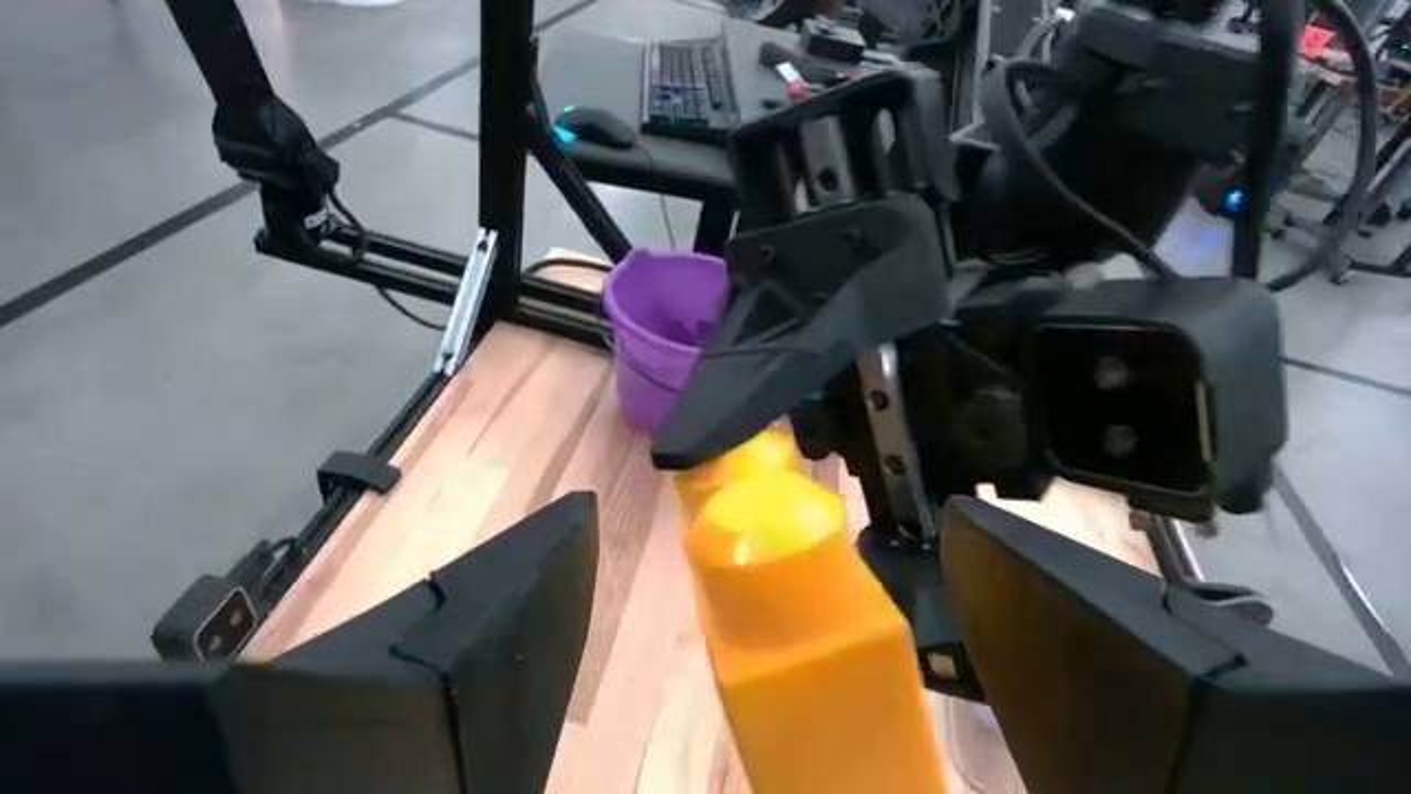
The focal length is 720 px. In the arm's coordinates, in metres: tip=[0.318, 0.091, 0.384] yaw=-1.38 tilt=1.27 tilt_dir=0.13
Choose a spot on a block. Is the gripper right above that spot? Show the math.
Block: at (805, 618)
Where the gripper would land: (770, 540)
Offset right in the image ≈ 0.006 m
Offset up in the image ≈ -0.009 m
Image right, in the arm's axes = (cos(yaw), sin(yaw)) = (cos(-1.38), sin(-1.38)) = (0.190, -0.982)
Image up, in the arm's axes = (-sin(yaw), cos(yaw)) = (0.982, 0.190)
Move = offset right × image right + offset up × image up = 0.006 × (0.190, -0.982) + (-0.009) × (0.982, 0.190) = (-0.008, -0.008) m
Goal = tip + move = (0.318, 0.091) + (-0.008, -0.008) = (0.310, 0.083) m
Distance to move = √((-0.008)² + (-0.008)²) = 0.011 m
Lined up (within 0.02 m)? 0.011 < 0.02, so yes
